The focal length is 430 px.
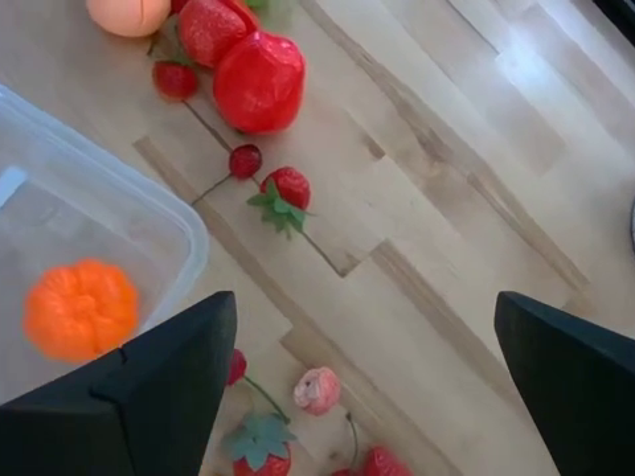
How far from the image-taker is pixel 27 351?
244 millimetres

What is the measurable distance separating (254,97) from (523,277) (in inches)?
8.94

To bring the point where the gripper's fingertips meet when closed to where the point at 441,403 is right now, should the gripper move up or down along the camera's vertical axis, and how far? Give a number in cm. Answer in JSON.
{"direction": "down", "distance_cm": 9.1}

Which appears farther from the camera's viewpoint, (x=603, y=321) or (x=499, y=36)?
(x=499, y=36)

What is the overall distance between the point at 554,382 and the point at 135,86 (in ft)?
0.970

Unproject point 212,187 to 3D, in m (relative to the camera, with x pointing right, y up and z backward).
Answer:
(-0.068, 0.033, -0.284)

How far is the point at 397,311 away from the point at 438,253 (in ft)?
0.172

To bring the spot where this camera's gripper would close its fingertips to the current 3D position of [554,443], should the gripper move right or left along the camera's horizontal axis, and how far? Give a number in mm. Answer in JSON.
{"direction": "right", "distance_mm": 32}

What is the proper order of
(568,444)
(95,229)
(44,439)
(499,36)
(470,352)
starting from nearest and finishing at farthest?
(44,439)
(568,444)
(95,229)
(470,352)
(499,36)

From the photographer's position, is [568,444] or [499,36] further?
[499,36]

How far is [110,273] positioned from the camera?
0.229 m

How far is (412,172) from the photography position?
1.028 feet

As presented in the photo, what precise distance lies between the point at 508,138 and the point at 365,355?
0.675 feet

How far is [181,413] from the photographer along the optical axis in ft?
0.250

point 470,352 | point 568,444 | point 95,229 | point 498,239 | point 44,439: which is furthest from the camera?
point 498,239

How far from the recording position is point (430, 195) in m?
0.312

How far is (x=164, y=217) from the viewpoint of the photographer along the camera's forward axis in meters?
0.274

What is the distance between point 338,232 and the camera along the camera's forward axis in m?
0.293

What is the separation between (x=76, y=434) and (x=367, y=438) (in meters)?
0.247

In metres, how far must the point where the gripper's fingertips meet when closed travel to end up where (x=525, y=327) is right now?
0.034

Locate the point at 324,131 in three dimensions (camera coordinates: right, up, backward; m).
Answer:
(0.006, 0.076, -0.307)

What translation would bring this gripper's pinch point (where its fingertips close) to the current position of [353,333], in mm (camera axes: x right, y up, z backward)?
(8, -44, -171)

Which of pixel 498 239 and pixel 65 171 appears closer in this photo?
pixel 65 171

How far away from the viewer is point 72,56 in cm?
28.6

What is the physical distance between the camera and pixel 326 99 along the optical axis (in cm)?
31.3

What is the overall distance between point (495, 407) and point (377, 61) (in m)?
0.266

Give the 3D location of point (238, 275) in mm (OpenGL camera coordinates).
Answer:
(-49, -24, -275)
